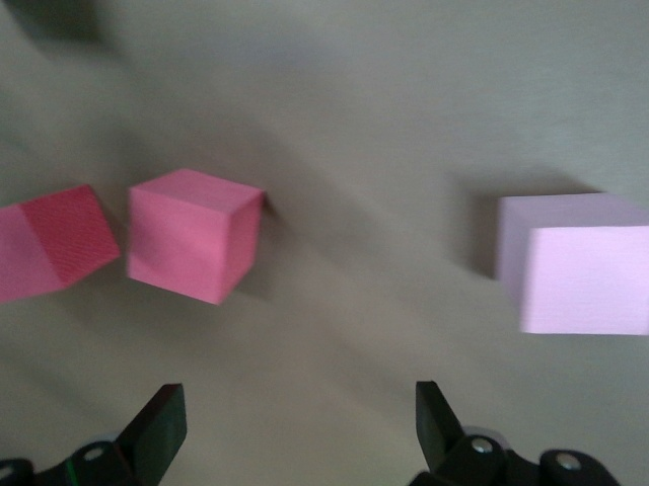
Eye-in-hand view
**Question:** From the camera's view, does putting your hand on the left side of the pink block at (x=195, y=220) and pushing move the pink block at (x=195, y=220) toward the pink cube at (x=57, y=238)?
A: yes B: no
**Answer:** B

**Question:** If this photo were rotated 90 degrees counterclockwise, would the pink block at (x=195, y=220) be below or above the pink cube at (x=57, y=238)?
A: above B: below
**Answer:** A

